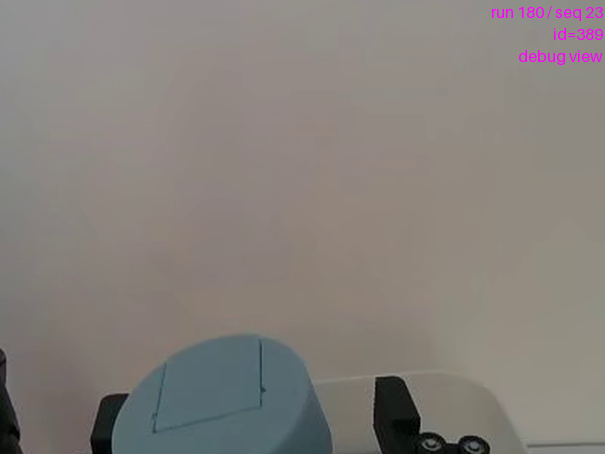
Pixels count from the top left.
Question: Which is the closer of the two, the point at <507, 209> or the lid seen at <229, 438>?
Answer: lid seen at <229, 438>

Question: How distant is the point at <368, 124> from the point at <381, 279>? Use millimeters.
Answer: 99

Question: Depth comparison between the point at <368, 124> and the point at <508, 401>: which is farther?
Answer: point at <508, 401>

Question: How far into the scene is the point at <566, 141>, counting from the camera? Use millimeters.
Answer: 339

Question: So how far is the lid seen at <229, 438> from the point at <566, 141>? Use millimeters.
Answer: 283

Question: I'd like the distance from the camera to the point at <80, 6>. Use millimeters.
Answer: 317

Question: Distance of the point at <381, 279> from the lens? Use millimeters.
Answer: 380

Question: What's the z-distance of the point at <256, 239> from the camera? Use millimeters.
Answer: 373

